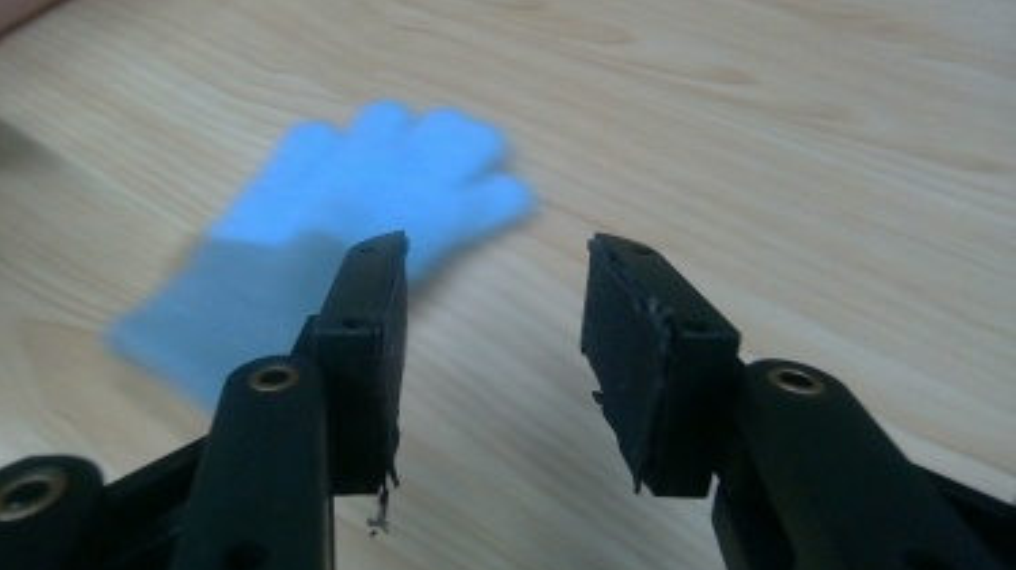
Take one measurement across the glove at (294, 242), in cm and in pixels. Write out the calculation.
True size ≈ 13.4 cm
Endpoints: (110, 346), (496, 130)
Size in pixels = √((496 − 110)² + (346 − 130)²) = 442 px
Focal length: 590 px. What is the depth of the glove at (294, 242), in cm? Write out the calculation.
Depth = focal length × true size / size in pixels = 590 × 13.4 / 442 = 17.9 cm
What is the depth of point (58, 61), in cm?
24.9
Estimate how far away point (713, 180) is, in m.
0.202
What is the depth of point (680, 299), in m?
0.078
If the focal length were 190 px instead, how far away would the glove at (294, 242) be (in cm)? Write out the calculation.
Depth = focal length × true size / size in pixels = 190 × 13.4 / 442 = 5.8 cm
